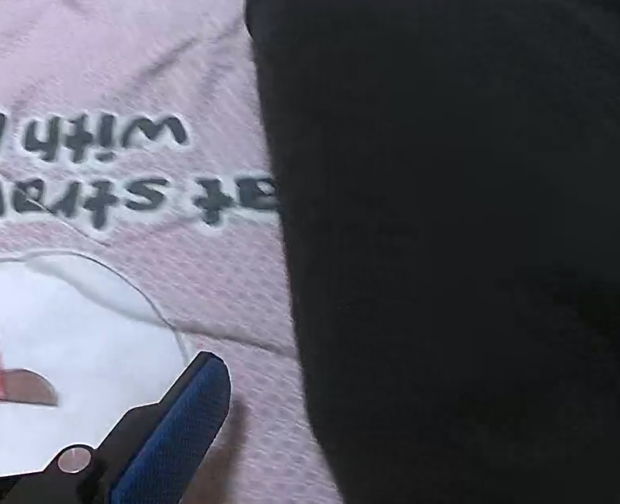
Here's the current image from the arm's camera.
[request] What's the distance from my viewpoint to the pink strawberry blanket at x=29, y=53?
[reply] 19 centimeters
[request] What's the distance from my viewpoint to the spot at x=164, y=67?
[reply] 20 centimeters
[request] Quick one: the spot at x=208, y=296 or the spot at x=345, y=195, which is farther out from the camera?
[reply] the spot at x=208, y=296
